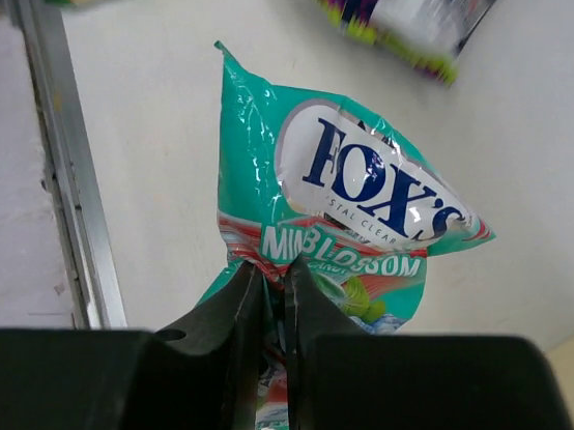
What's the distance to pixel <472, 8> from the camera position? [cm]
29.0
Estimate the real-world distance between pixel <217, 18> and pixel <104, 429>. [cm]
39.1
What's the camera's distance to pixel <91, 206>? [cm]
37.2
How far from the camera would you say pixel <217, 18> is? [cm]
36.8
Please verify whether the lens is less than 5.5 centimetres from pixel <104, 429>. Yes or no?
yes
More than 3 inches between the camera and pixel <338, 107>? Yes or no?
yes
